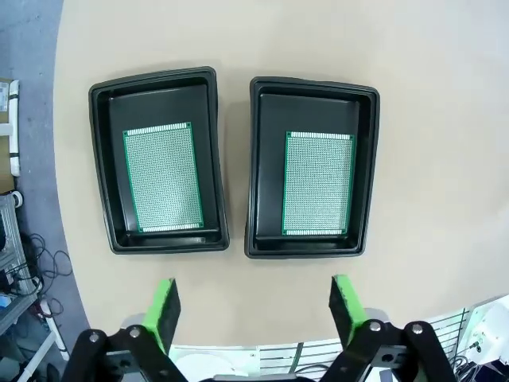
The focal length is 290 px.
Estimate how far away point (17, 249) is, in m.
1.072
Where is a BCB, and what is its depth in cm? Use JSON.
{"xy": [163, 177], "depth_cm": 30.8}
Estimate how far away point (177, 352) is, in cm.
51.7
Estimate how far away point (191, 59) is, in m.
0.282
